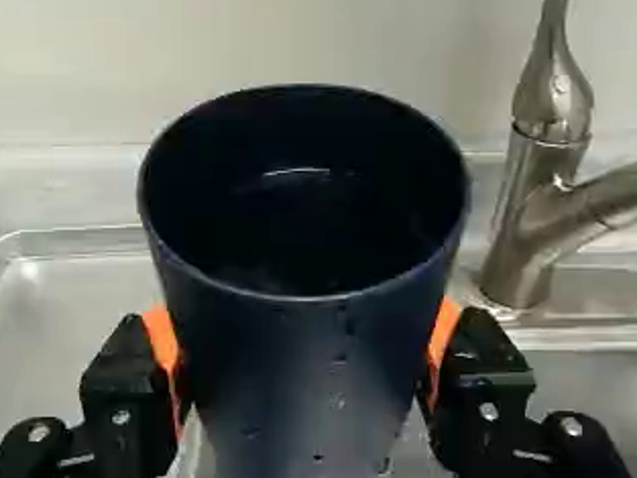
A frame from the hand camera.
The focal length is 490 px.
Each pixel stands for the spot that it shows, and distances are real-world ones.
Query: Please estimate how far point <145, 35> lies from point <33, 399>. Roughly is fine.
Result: Best guess: 29 centimetres.
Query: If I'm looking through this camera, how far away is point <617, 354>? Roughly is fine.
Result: 38 centimetres or so.
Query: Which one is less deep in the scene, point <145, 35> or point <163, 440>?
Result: I'd say point <163, 440>.
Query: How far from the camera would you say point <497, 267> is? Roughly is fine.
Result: About 38 centimetres.
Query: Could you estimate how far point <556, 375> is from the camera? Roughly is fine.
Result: Around 40 centimetres.
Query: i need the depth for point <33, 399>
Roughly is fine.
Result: Maybe 35 centimetres.
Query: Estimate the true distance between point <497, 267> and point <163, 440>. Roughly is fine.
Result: approx 30 centimetres
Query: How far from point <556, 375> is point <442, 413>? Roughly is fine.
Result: ~31 centimetres
